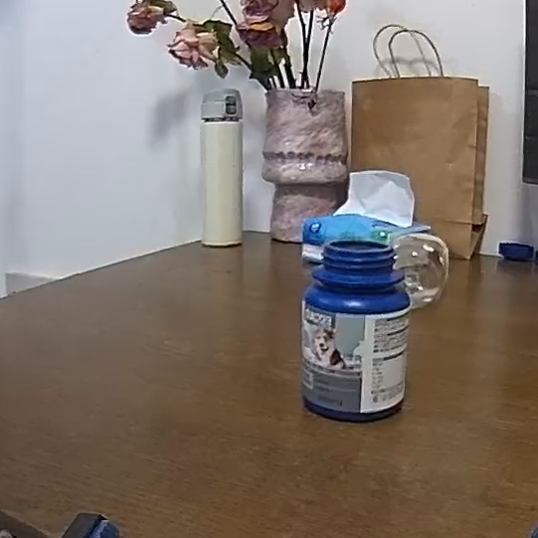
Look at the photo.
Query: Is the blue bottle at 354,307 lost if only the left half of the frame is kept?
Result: yes
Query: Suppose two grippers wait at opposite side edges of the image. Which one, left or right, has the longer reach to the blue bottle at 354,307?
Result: left
